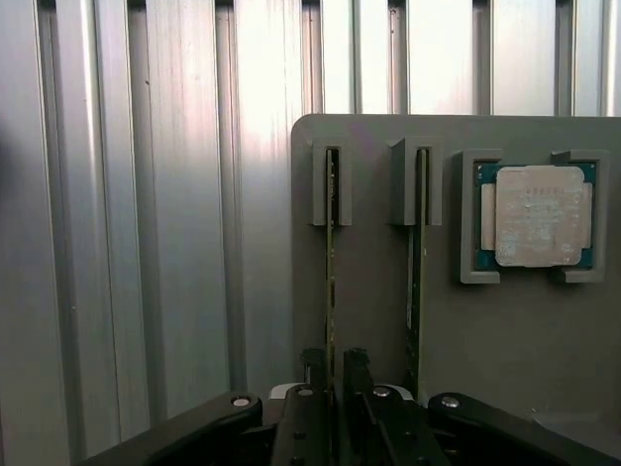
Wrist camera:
> If I drew a straight line from the processor chip at (543, 216) to the ribbed table at (142, 244), how long would it be?
Roughly 17.9 centimetres.
> dist the grey holder at (374, 293) to the point at (415, 66)?
Roughly 10.6 centimetres.
> Report the depth value at the point at (497, 393).
Roughly 18.2 centimetres.
> What's the camera depth reading for the point at (121, 22)?
Roughly 17.7 centimetres.
> Do you think the grey holder at (374, 293) or the point at (405, 202) is closer to the camera?
The point at (405, 202).
